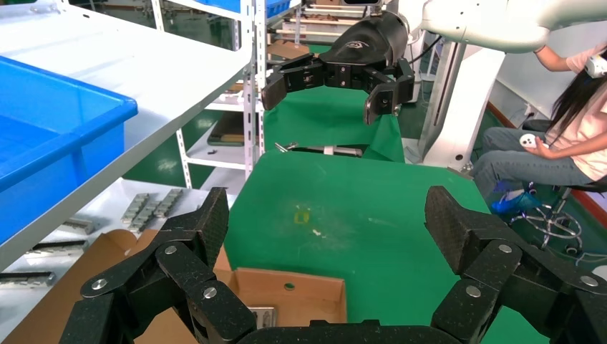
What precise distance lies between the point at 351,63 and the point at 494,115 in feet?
11.962

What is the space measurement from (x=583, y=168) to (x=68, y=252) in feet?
6.410

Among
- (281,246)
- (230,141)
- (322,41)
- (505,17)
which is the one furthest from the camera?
(322,41)

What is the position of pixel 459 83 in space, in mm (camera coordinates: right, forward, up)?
(843, 1678, 501)

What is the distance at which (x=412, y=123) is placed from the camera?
9.879ft

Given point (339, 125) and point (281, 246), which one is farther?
point (339, 125)

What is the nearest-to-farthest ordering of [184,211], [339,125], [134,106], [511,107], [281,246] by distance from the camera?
[134,106] < [281,246] < [184,211] < [339,125] < [511,107]

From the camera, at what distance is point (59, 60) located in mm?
487

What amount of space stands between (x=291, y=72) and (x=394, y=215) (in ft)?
1.570

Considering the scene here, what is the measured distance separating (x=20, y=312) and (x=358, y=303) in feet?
1.941

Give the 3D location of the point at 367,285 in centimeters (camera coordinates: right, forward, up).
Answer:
(11.1, 54.4, -19.2)

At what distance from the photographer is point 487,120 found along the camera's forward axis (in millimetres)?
3203

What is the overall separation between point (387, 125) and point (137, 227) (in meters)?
1.001

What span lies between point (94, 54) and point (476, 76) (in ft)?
5.619

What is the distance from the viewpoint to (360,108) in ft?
4.315

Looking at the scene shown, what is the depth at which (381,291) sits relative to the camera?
0.537 m

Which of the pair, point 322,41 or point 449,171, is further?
point 322,41

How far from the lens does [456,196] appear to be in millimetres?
770

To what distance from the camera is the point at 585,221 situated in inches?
78.14

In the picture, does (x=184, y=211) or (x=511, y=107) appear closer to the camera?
(x=184, y=211)

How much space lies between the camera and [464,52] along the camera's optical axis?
1583 millimetres

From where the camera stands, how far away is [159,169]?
222.0cm

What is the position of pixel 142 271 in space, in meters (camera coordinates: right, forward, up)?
(-0.053, 0.101, -0.031)
